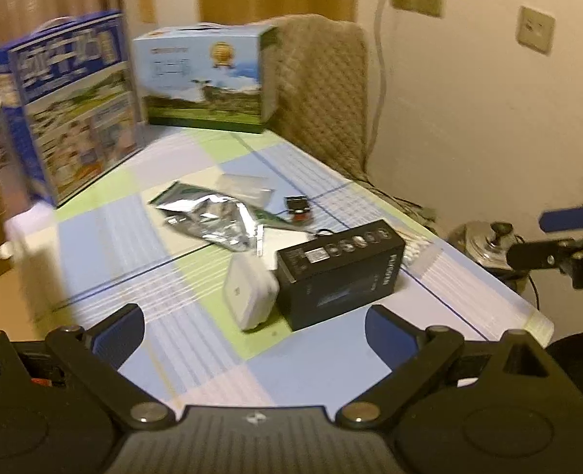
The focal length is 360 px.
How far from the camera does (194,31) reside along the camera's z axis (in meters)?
0.621

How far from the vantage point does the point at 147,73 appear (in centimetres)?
65.8

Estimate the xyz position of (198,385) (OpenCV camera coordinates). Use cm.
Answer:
(-8.5, 14.2, 31.6)

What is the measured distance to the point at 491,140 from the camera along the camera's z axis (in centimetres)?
79.8

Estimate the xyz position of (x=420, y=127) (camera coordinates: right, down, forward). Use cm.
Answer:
(37.6, -30.7, 96.6)

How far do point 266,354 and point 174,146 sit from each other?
0.477 m

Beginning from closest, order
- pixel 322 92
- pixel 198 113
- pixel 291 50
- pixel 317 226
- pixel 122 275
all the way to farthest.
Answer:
pixel 122 275, pixel 317 226, pixel 198 113, pixel 291 50, pixel 322 92

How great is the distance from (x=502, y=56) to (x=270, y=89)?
21.95 inches

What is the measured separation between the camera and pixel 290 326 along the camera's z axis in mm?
365

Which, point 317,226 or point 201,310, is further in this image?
point 317,226

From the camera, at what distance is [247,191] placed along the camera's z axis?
1.691 feet

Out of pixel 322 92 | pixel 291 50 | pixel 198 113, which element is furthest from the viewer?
pixel 322 92

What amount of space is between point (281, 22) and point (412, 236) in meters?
0.646

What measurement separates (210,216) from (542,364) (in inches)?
16.77

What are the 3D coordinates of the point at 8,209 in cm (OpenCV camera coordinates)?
(-47.3, -4.1, 47.5)

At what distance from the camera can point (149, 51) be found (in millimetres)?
625

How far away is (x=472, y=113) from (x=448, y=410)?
93.5 cm

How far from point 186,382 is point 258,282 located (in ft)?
0.394

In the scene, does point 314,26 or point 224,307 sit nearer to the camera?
point 224,307

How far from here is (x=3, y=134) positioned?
0.410 meters

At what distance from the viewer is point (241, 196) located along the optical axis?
503 mm

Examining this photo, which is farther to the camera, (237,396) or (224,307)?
(224,307)

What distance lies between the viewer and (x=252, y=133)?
0.706 meters
